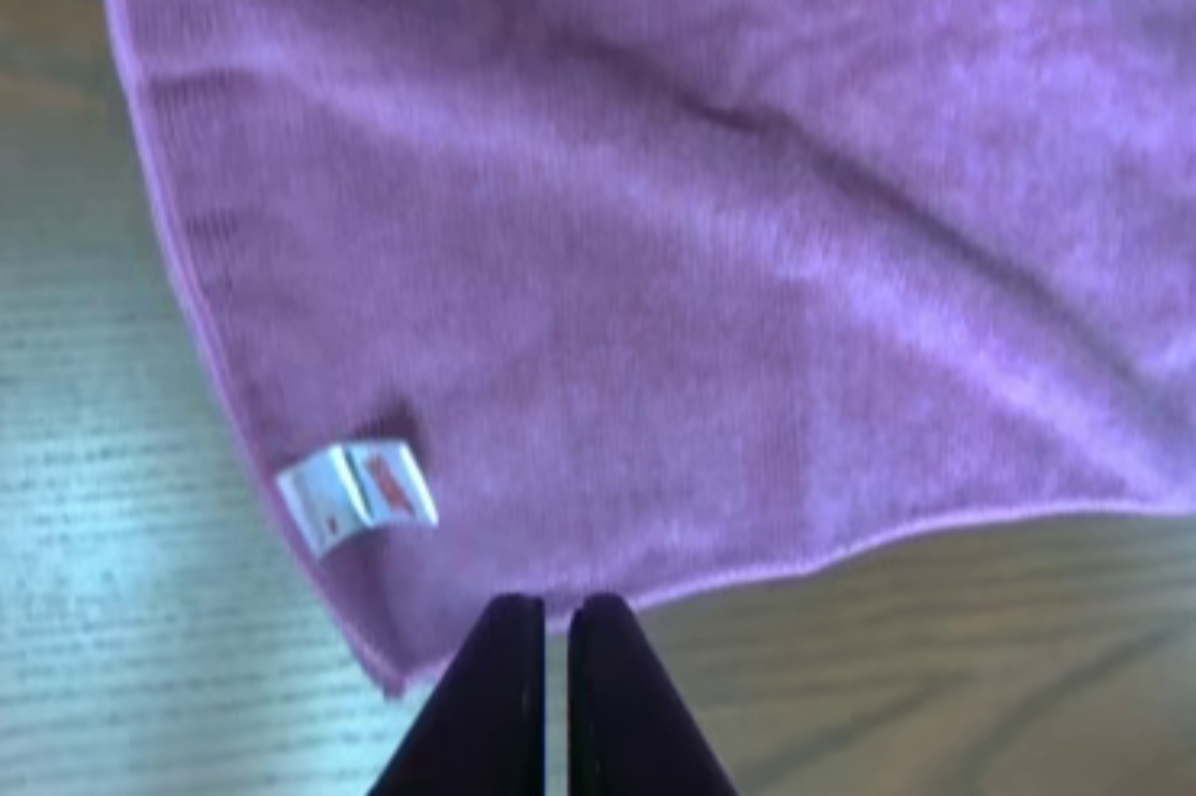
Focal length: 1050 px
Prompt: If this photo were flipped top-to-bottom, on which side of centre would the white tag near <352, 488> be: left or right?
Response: Left.

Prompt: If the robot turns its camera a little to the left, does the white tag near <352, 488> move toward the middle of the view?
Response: Yes.

